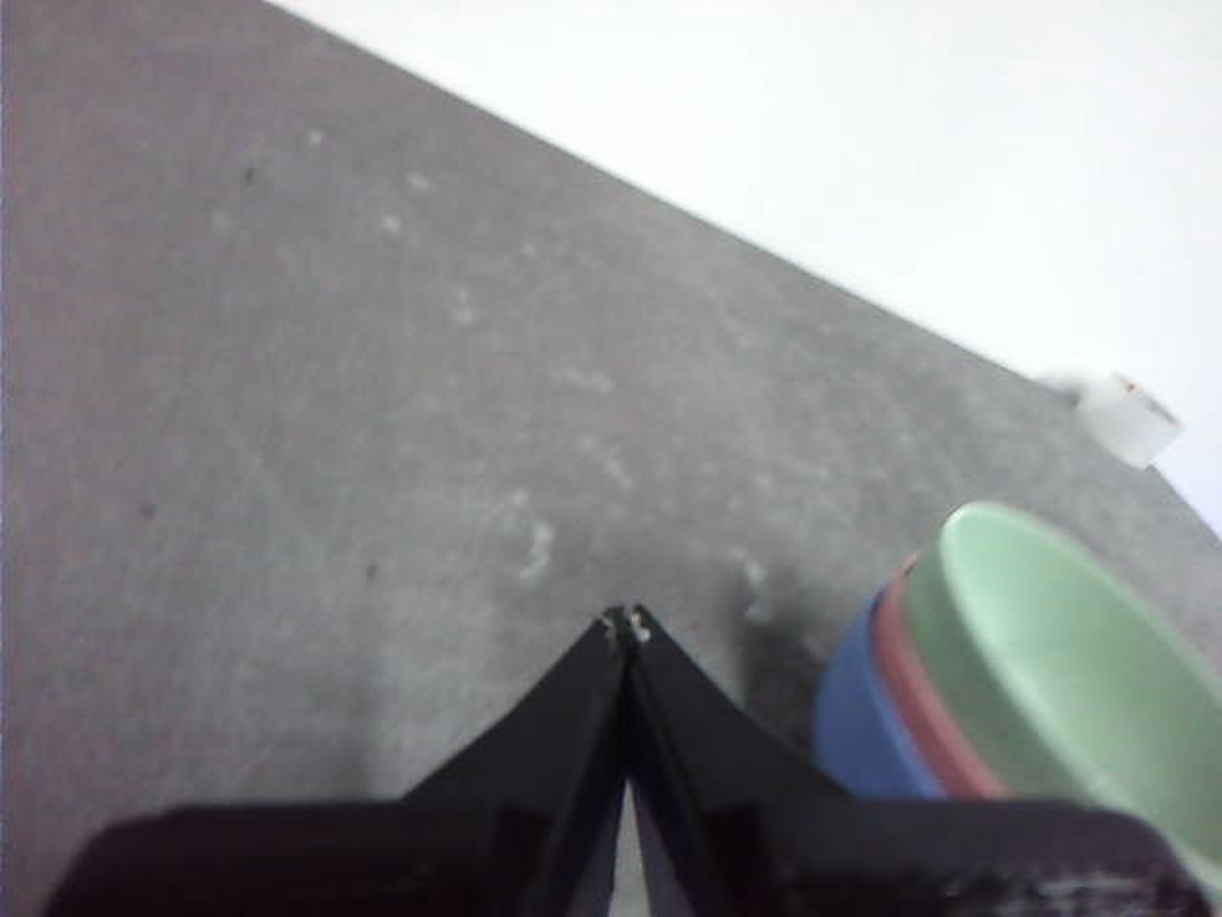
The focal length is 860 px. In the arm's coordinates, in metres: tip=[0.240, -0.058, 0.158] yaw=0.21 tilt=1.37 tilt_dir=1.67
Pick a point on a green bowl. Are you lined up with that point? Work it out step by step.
Green bowl: at (1062, 677)
Going straight down, the gripper lands: below the image
Gap right in the image ≈ 0.252 m
Gap up in the image ≈ 0.161 m
Image right, in the arm's axes = (cos(yaw), sin(yaw)) = (cos(0.21), sin(0.21)) = (0.978, 0.208)
Image up, in the arm's axes = (-sin(yaw), cos(yaw)) = (-0.208, 0.978)
Move = gap right · image right + gap up · image up = 0.252 · (0.978, 0.208) + 0.161 · (-0.208, 0.978) = (0.213, 0.210) m
New position = tip + move = (0.240, -0.058) + (0.213, 0.210) = (0.453, 0.152) m
Length of the move = √(0.213² + 0.210²) = 0.299 m
Lined up (within 0.02 m)? 0.299 ≥ 0.02, so no
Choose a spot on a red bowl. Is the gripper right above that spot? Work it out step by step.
Red bowl: at (948, 753)
Going straight down, the gripper lands: below the image
Gap right in the image ≈ 0.142 m
Gap up in the image ≈ 0.072 m
Image right, in the arm's axes = (cos(yaw), sin(yaw)) = (cos(0.21), sin(0.21)) = (0.978, 0.208)
Image up, in the arm's axes = (-sin(yaw), cos(yaw)) = (-0.208, 0.978)
Move = gap right · image right + gap up · image up = 0.142 · (0.978, 0.208) + 0.072 · (-0.208, 0.978) = (0.124, 0.100) m
New position = tip + move = (0.240, -0.058) + (0.124, 0.100) = (0.364, 0.042) m
Length of the move = √(0.124² + 0.100²) = 0.159 m
Lined up (within 0.02 m)? 0.159 ≥ 0.02, so no
